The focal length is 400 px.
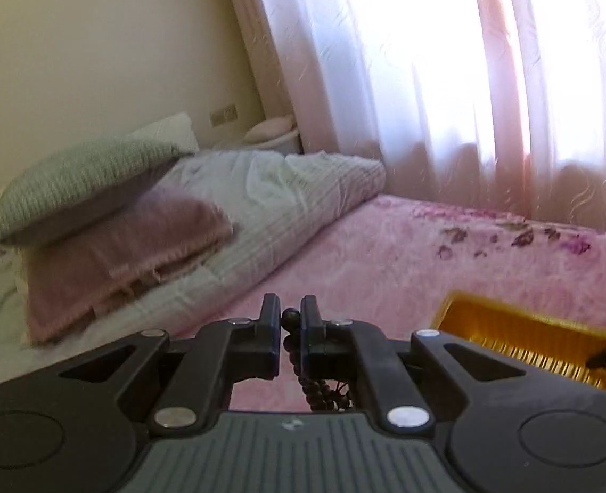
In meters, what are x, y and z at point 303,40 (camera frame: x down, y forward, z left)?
(-0.962, 1.681, -0.008)

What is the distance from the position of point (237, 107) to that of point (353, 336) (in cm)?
226.8

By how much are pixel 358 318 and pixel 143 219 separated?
1.488ft

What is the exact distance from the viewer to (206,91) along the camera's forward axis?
6.608ft

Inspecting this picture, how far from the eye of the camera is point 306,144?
6.507 ft

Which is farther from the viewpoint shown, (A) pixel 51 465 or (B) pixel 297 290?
(B) pixel 297 290

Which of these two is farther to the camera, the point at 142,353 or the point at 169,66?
the point at 169,66

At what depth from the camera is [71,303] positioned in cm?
63.9

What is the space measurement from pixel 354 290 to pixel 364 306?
5.7cm

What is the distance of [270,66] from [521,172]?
1386 mm

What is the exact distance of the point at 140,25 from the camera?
166.2 centimetres

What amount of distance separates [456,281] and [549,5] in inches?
34.80

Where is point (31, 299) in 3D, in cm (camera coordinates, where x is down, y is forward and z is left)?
(11.2, 60.8, 50.0)

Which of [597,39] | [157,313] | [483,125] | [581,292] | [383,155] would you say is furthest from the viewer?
[383,155]

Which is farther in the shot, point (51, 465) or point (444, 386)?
point (444, 386)

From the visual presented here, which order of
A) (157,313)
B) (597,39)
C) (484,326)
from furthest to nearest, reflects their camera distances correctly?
(597,39) → (157,313) → (484,326)

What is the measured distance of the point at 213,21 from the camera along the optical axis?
1.91m

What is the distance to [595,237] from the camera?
0.61 meters

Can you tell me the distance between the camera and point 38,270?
640 millimetres

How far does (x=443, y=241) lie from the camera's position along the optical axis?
791mm

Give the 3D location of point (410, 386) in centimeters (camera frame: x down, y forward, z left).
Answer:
(2.8, 7.3, -2.1)

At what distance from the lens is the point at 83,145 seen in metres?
0.72

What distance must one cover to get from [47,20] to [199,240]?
1529mm
